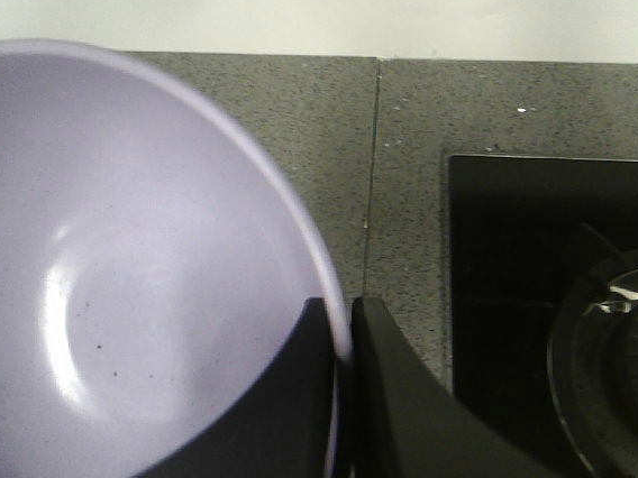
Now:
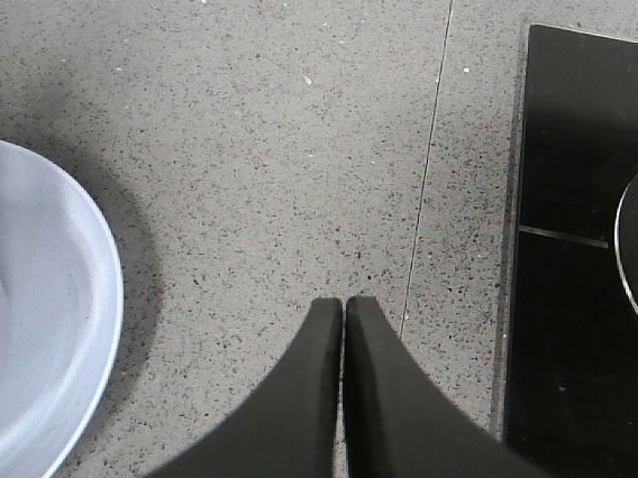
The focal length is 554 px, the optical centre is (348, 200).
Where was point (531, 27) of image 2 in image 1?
[450, 158]
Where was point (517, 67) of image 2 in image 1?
[440, 200]
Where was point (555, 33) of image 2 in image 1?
[473, 160]
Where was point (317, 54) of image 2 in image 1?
hidden
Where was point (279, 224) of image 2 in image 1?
hidden
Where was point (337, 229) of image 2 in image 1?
hidden
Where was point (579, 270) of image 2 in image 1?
[516, 414]
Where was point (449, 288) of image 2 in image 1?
hidden
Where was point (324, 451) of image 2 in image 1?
on the gripper
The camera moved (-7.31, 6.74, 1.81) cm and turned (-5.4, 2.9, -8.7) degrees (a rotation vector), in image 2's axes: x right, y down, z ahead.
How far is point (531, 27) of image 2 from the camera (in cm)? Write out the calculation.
Same point in image 1: (450, 158)
Lens distortion: small
Without the rotation = (450, 158) rotated by (5.4, -2.9, 8.7) degrees = (431, 120)
Shift in x = 431 - 531 = -100 px
Pixels from centre = 431 - 348 = 83 px
Depth = (focal length × move right - pixels from centre × move ahead) / shift = (554 × (-7.31) - 83 × 1.81) / (-100) = (-4049.74 - 150.23) / (-100) = -4199.97 / (-100) = 42.0 cm
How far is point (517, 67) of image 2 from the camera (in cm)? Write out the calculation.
Same point in image 1: (440, 200)
Lens distortion: small
Without the rotation = (440, 200) rotated by (5.4, -2.9, 8.7) degrees = (415, 160)
Shift in x = 415 - 517 = -102 px
Pixels from centre = 415 - 348 = 67 px
Depth = (focal length × move right - pixels from centre × move ahead) / shift = (554 × (-7.31) - 67 × 1.81) / (-102) = (-4049.74 - 121.27) / (-102) = -4171.01 / (-102) = 40.9 cm
